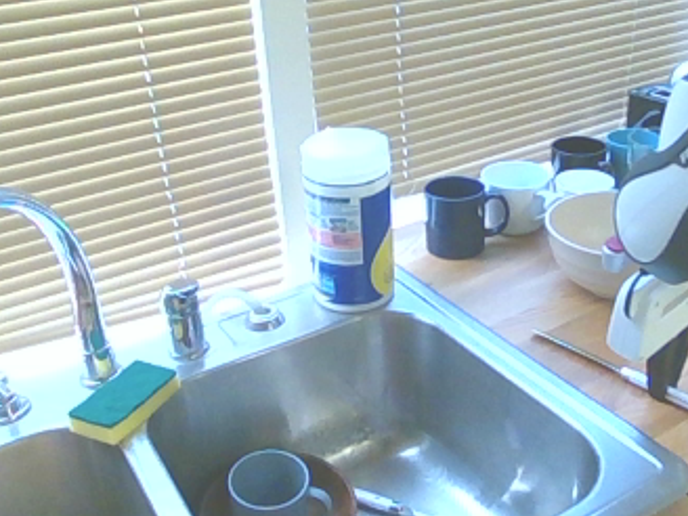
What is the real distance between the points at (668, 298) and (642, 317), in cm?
3.6
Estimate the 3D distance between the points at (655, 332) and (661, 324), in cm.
1.0
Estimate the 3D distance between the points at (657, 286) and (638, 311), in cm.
2.9
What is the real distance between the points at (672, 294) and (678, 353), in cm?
12.4
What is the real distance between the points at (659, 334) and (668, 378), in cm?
9.8
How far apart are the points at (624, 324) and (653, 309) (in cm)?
2.9
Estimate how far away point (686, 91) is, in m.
0.690
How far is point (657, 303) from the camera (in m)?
0.730
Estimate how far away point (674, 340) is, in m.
0.807
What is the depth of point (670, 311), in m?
0.757
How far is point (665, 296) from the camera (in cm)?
73.8
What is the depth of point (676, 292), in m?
0.752
